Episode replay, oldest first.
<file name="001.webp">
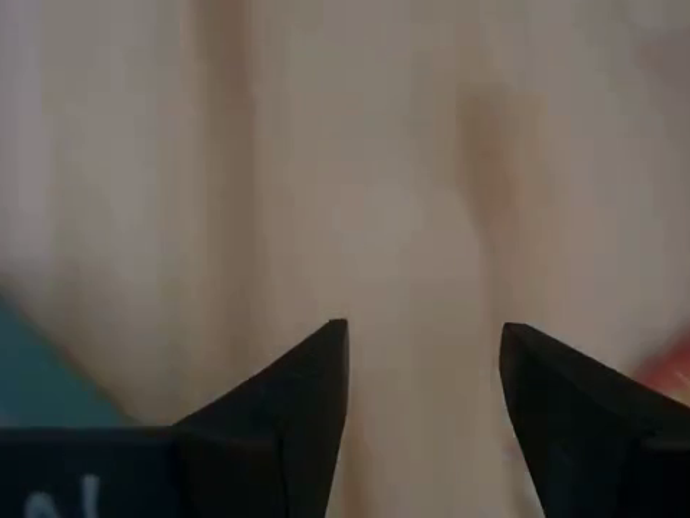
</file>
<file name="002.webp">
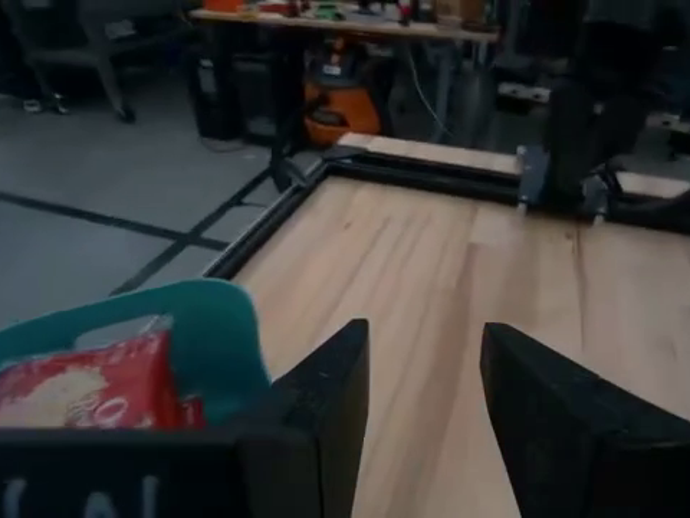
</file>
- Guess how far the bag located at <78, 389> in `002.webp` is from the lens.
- 27.5cm
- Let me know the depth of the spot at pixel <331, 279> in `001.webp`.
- 23.5cm
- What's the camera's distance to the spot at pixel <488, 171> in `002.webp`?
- 71.8cm
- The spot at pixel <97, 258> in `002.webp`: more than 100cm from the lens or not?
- Yes
